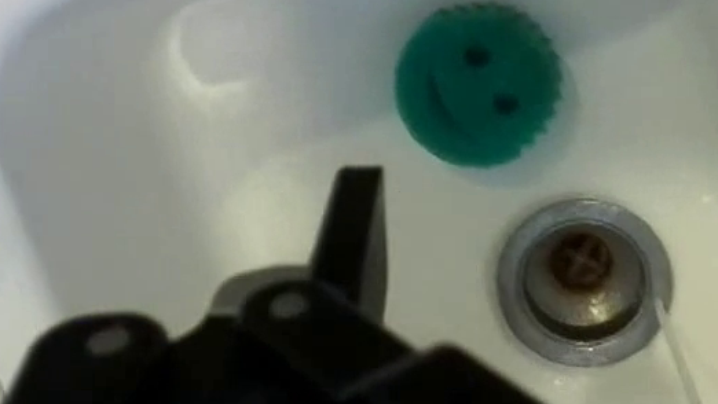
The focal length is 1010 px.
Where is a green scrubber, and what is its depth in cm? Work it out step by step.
Pixel: (482, 73)
Edge pixels: (418, 141), (536, 24)
Span in the image = √((536 - 418)² + (141 - 24)²) = 166 px
Actual span ≈ 9.9 cm
Distance = focal length × actual span / span in the image = 1010 × 9.9 / 166 = 60.2 cm
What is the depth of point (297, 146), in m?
0.642
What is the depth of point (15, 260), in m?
0.452
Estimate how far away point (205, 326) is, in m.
0.121
